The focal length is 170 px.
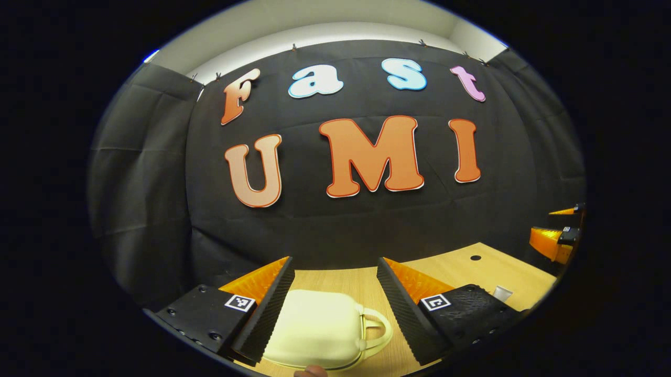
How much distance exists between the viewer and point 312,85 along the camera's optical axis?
1.940 ft

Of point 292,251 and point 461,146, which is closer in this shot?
point 461,146

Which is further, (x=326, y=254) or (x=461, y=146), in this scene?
(x=326, y=254)

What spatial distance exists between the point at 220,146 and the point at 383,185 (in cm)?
78.4

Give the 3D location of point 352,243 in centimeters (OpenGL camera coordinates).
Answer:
(7.9, -26.0, -71.0)

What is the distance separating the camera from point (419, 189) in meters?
0.60

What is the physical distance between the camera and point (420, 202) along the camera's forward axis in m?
0.61

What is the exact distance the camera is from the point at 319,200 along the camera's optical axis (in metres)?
0.67

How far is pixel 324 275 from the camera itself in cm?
72.1

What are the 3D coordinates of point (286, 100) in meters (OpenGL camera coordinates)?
(-0.208, 0.449, -0.603)

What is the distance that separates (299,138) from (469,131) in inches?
28.55

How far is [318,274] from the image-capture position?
73.9 cm

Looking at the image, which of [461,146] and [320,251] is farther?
[320,251]

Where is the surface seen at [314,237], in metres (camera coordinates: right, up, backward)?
(-0.092, -0.231, -0.723)

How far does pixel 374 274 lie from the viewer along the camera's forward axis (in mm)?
681

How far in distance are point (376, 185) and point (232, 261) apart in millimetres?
857

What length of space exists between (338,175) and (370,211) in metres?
0.21

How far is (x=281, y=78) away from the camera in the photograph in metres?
0.59

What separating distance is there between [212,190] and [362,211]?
2.484ft

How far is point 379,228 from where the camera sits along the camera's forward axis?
675mm

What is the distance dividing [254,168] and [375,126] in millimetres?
541
